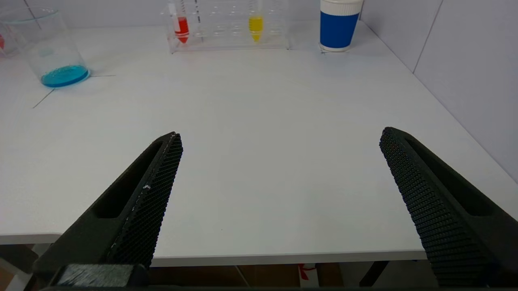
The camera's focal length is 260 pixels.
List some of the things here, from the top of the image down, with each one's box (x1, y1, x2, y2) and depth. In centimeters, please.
- blue paper cup: [320, 0, 363, 52]; 45.2 cm
- clear test tube rack: [161, 0, 290, 53]; 63.5 cm
- test tube: [248, 0, 263, 43]; 49.5 cm
- test tube: [169, 0, 189, 44]; 48.8 cm
- clear plastic cup: [0, 7, 89, 88]; 37.4 cm

